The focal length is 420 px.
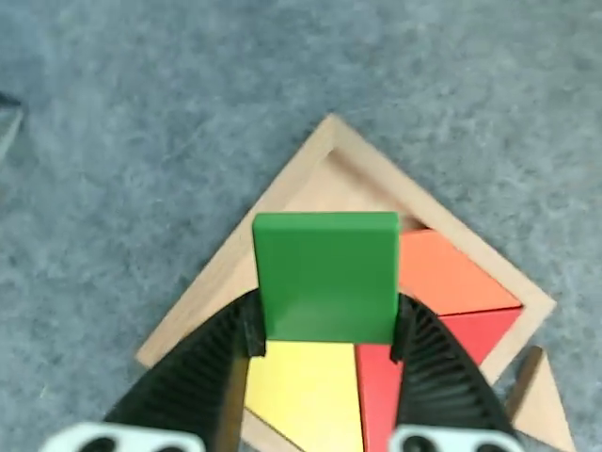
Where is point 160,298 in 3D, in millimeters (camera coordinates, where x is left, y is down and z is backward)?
(61, 29, -172)

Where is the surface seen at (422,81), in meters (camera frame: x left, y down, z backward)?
(-0.046, -0.060, -0.177)

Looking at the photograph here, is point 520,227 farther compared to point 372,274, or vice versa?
point 520,227

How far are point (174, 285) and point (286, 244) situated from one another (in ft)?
0.285

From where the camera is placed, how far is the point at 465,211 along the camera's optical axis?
0.180 m

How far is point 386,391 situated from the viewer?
168mm

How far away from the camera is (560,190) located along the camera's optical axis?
0.182 metres

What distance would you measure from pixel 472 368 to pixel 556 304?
0.116m

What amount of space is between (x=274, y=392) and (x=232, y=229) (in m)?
0.066

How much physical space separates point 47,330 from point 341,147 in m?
0.137

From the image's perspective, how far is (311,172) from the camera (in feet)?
0.541

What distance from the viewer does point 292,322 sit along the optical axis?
11.5 centimetres

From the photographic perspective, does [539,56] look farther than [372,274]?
Yes

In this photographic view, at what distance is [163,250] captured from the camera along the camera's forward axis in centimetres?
17.1

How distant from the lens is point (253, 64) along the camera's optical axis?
172 mm

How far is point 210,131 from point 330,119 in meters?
0.049

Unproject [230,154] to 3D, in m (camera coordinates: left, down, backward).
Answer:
(0.033, -0.029, -0.172)

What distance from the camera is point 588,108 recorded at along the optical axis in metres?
0.183

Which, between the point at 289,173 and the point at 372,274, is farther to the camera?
the point at 289,173

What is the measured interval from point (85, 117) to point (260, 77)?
0.071 metres

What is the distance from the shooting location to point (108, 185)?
0.555 ft
